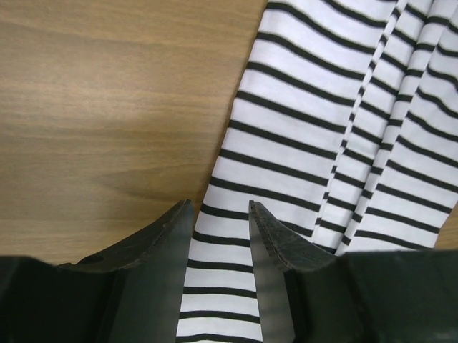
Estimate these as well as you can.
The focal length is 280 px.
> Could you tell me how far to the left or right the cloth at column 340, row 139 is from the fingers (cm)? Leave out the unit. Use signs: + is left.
-8
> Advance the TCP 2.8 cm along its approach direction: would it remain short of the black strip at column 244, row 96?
yes
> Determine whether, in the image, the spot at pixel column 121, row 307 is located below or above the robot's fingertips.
below
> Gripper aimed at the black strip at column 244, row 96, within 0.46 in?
no
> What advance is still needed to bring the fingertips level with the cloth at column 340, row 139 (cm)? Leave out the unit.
6
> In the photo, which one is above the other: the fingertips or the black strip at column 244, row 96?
the black strip at column 244, row 96
